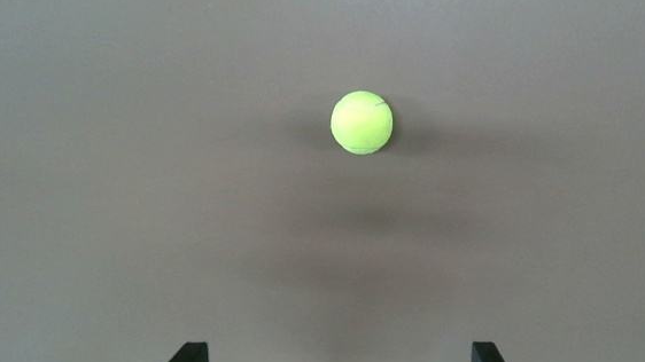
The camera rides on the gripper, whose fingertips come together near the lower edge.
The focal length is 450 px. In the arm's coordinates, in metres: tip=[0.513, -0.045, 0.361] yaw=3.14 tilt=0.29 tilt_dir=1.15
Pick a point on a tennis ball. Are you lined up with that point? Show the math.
Tennis ball: at (362, 124)
Spot straight below the gripper: (397, 126)
Gap right in the picture: about -0.034 m
Gap up in the picture: about 0.013 m
Picture right, in the arm's axes = (cos(yaw), sin(yaw)) = (cos(3.14), sin(3.14)) = (-1.000, 0.002)
Picture up, in the arm's axes = (-sin(yaw), cos(yaw)) = (-0.002, -1.000)
Move = gap right * picture right + gap up * picture up = -0.034 * (-1.000, 0.002) + 0.013 * (-0.002, -1.000) = (0.034, -0.013) m
Target = tip + move = (0.513, -0.045) + (0.034, -0.013) = (0.547, -0.058) m
Distance to move = sqrt(0.034^2 + (-0.013)^2) = 0.036 m
Lined up (within 0.02 m)? 0.036 >= 0.02, so no
